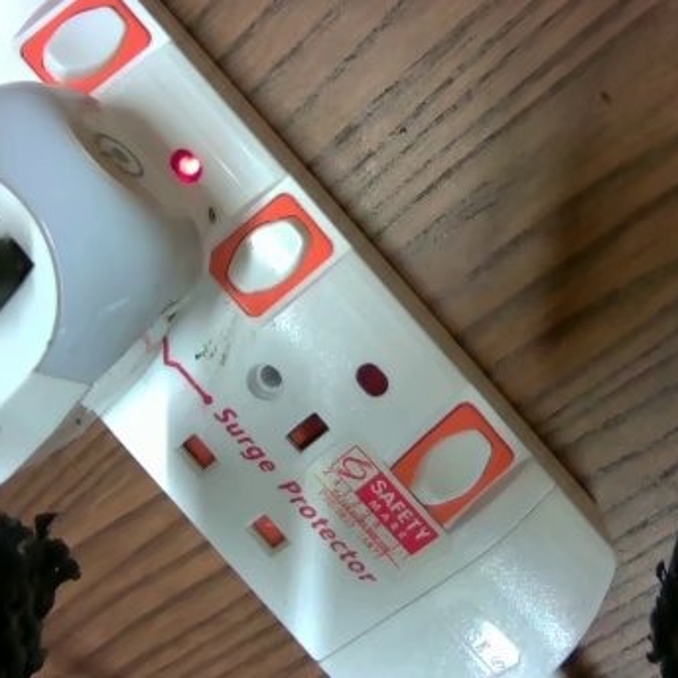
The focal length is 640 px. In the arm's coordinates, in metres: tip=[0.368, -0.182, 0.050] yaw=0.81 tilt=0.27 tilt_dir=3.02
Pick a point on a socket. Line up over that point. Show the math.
Socket: pixel (326, 422)
Spot straight below the gripper: (388, 464)
Gap right in the image ≈ -0.013 m
Gap up in the image ≈ 0.007 m
Image right, in the arm's axes = (cos(yaw), sin(yaw)) = (cos(0.81), sin(0.81)) = (0.689, 0.724)
Image up, in the arm's axes = (-sin(yaw), cos(yaw)) = (-0.724, 0.689)
Move = gap right * image right + gap up * image up = -0.013 * (0.689, 0.724) + 0.007 * (-0.724, 0.689) = (-0.014, -0.005) m
Target = tip + move = (0.368, -0.182) + (-0.014, -0.005) = (0.354, -0.187) m
Distance to move = sqrt((-0.014)^2 + (-0.005)^2) = 0.015 m
Lined up before the move (within 0.02 m)? 0.015 < 0.02, so yes
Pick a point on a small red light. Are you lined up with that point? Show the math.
Small red light: pixel (188, 162)
Spot straight below the gripper: (388, 464)
Gap right in the image ≈ -0.039 m
Gap up in the image ≈ 0.058 m
Image right, in the arm's axes = (cos(yaw), sin(yaw)) = (cos(0.81), sin(0.81)) = (0.689, 0.724)
Image up, in the arm's axes = (-sin(yaw), cos(yaw)) = (-0.724, 0.689)
Move = gap right * image right + gap up * image up = -0.039 * (0.689, 0.724) + 0.058 * (-0.724, 0.689) = (-0.069, 0.012) m
Target = tip + move = (0.368, -0.182) + (-0.069, 0.012) = (0.299, -0.170) m
Distance to move = sqrt((-0.069)^2 + 0.012^2) = 0.070 m
Lined up (within 0.02 m)? 0.070 >= 0.02, so no
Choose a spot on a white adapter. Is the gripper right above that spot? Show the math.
White adapter: pixel (12, 324)
Spot straight below the gripper: (388, 464)
Gap right in the image ≈ -0.052 m
Gap up in the image ≈ 0.033 m
Image right, in the arm's axes = (cos(yaw), sin(yaw)) = (cos(0.81), sin(0.81)) = (0.689, 0.724)
Image up, in the arm's axes = (-sin(yaw), cos(yaw)) = (-0.724, 0.689)
Move = gap right * image right + gap up * image up = -0.052 * (0.689, 0.724) + 0.033 * (-0.724, 0.689) = (-0.060, -0.015) m
Target = tip + move = (0.368, -0.182) + (-0.060, -0.015) = (0.308, -0.197) m
Distance to move = sqrt((-0.060)^2 + (-0.015)^2) = 0.062 m
Lined up (within 0.02 m)? 0.062 >= 0.02, so no
